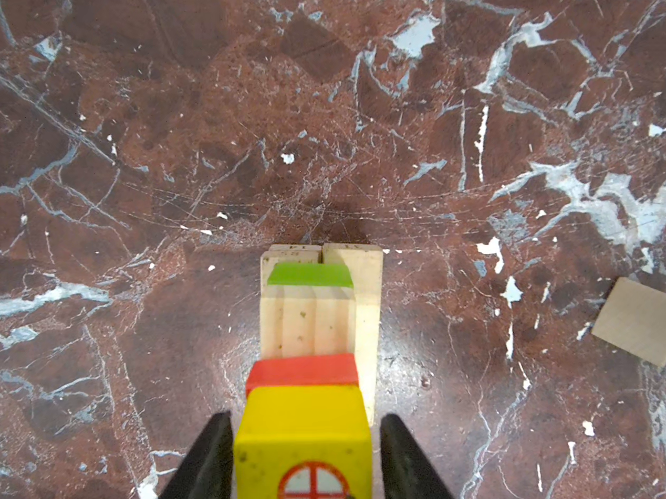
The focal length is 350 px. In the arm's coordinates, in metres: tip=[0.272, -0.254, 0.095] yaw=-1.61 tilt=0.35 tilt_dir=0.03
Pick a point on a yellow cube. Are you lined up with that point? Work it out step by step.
Yellow cube: pixel (303, 438)
Going straight down, the gripper lands at: (307, 440)
Error right in the image ≈ -0.001 m
Error up in the image ≈ 0.014 m
Image right, in the arm's axes = (cos(yaw), sin(yaw)) = (cos(-1.61), sin(-1.61)) = (-0.039, -0.999)
Image up, in the arm's axes = (-sin(yaw), cos(yaw)) = (0.999, -0.039)
Move = error right * image right + error up * image up = -0.001 * (-0.039, -0.999) + 0.014 * (0.999, -0.039) = (0.014, 0.000) m
Target = tip + move = (0.272, -0.254) + (0.014, 0.000) = (0.286, -0.254) m
Distance to move = sqrt(0.014^2 + 0.000^2) = 0.014 m
Lined up (within 0.02 m)? 0.014 < 0.02, so yes
